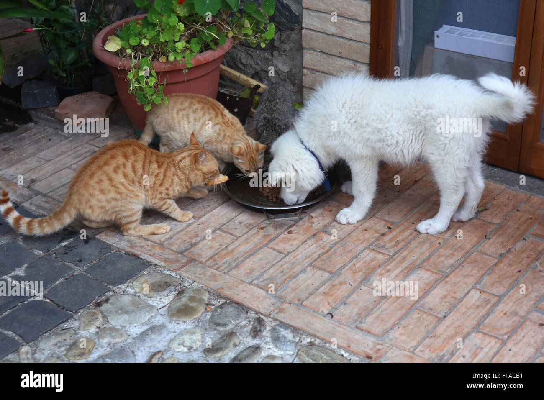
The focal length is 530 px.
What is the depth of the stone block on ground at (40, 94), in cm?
534.0
